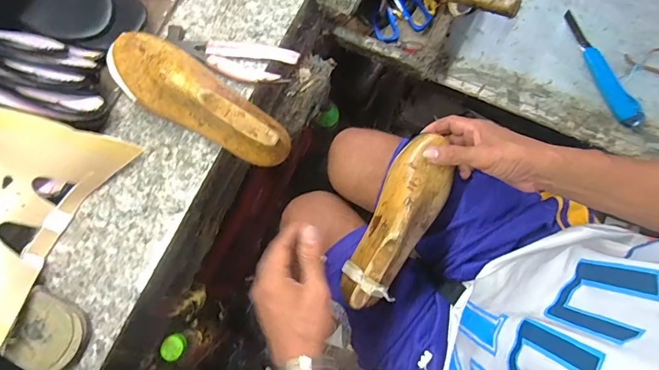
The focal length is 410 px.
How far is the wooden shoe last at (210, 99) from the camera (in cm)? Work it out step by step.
Endpoints: (112, 43), (286, 159)
Real size ≈ 23.9 cm
Size in the image = sqrt((286 - 112)^2 + (159 - 43)^2) = 209 px
Depth = focal length * real size / size in the image = 410 * 23.9 / 209 = 46.9 cm
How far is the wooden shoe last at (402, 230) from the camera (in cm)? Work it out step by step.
Endpoints: (442, 136), (355, 310)
Real size ≈ 23.6 cm
Size in the image = sqrt((442 - 355)^2 + (310 - 136)^2) = 195 px
Depth = focal length * real size / size in the image = 410 * 23.6 / 195 = 49.6 cm
